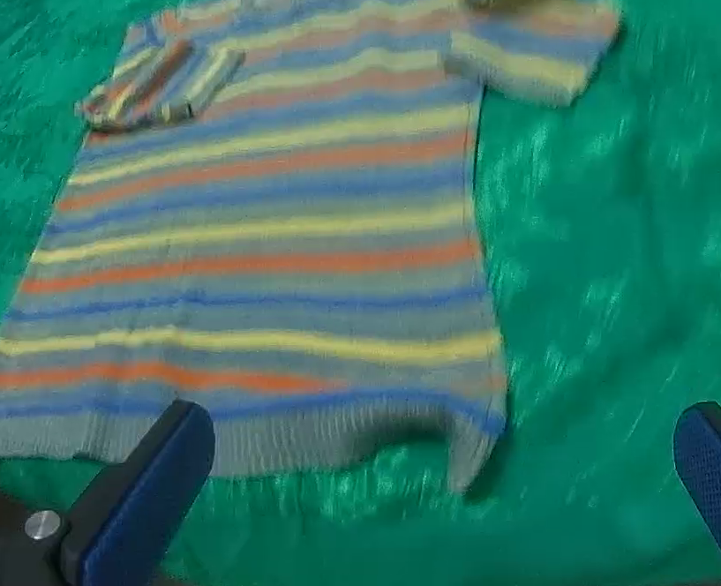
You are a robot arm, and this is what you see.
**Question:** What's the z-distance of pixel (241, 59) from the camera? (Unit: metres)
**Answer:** 0.478 metres

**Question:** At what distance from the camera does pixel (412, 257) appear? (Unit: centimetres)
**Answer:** 31.2 centimetres

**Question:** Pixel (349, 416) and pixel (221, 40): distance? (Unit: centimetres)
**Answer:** 42.5 centimetres

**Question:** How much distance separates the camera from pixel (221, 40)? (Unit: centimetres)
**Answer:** 51.0 centimetres

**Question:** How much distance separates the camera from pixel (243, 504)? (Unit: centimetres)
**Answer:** 26.7 centimetres

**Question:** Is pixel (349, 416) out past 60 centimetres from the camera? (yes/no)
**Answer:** No

